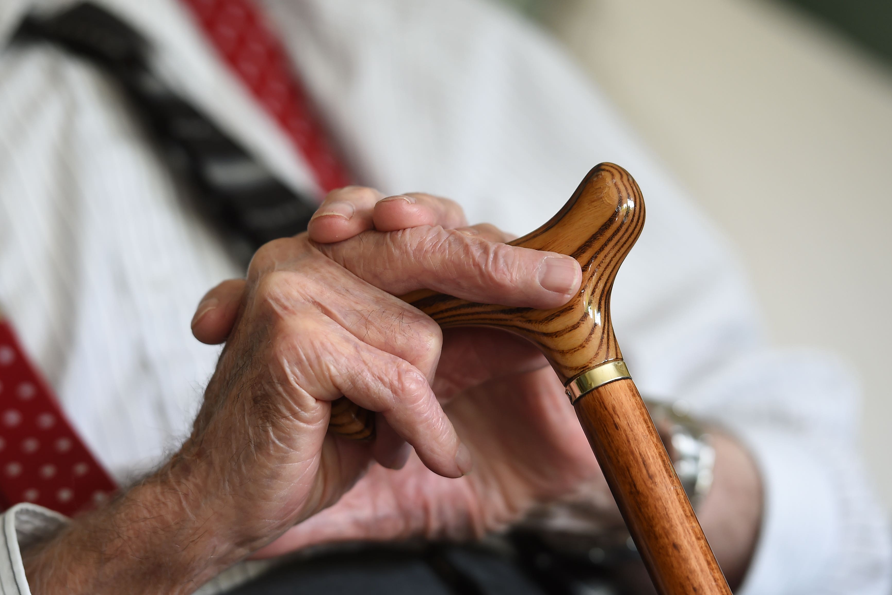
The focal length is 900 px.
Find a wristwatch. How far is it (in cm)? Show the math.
Location: (685, 447)
Endpoints: (662, 401), (707, 494)
Apparent size = sqrt((707 - 662)**2 + (494 - 401)**2) = 103 px
Real size ~ 4.7 cm
Distance from the camera = focal length * real size / apparent size = 900 * 4.7 / 103 = 41.1 cm
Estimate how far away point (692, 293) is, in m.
0.567
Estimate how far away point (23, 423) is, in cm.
36.0
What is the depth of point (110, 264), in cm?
40.6
